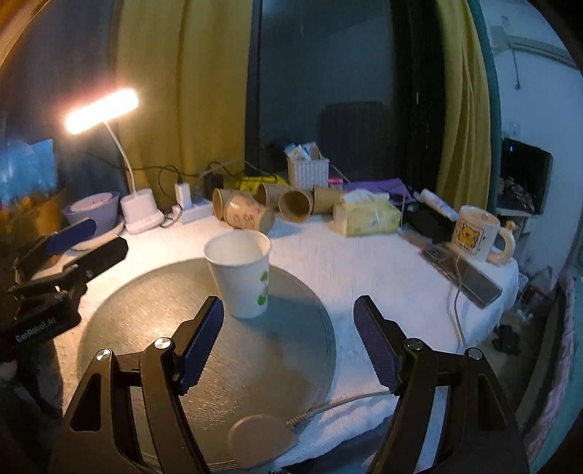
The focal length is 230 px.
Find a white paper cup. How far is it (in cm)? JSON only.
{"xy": [242, 274], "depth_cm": 20.7}
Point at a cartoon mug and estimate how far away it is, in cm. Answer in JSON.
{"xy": [474, 233], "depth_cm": 31.3}
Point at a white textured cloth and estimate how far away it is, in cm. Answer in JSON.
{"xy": [364, 270], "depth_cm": 33.1}
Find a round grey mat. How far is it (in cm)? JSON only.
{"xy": [243, 364], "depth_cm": 19.1}
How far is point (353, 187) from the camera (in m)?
0.598
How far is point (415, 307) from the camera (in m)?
0.252
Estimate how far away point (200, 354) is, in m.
0.079
